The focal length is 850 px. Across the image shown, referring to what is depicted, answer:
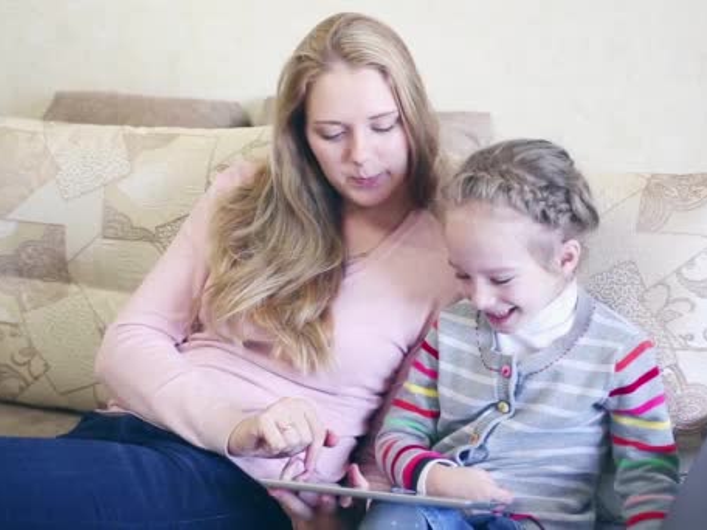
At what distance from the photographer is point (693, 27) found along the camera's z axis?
4.47ft

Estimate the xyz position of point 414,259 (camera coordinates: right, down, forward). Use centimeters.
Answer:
(9, -1, 120)

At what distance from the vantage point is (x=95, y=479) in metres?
1.01

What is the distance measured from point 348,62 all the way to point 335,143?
0.36 feet

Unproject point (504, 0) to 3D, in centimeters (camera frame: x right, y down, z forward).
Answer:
(26, -46, 148)

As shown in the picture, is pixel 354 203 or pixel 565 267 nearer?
pixel 565 267

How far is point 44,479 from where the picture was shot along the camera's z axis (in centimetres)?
99

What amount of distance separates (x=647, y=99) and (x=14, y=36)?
56.1 inches

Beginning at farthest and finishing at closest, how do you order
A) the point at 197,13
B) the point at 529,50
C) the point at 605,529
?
the point at 197,13 → the point at 529,50 → the point at 605,529

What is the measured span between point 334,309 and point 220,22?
0.82 m

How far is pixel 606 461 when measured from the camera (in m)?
1.03

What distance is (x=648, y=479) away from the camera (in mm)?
937

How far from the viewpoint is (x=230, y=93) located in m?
1.76

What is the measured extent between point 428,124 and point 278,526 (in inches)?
22.8

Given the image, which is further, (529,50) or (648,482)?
(529,50)

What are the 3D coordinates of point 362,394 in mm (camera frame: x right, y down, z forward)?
(12, 181, 1184)

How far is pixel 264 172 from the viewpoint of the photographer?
130cm

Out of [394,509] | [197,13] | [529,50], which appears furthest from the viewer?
[197,13]

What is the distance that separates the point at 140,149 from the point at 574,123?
77cm

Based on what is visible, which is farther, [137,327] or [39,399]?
[39,399]

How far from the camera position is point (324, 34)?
1.14 m

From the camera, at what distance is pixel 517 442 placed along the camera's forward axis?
100cm

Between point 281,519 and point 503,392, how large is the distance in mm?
348
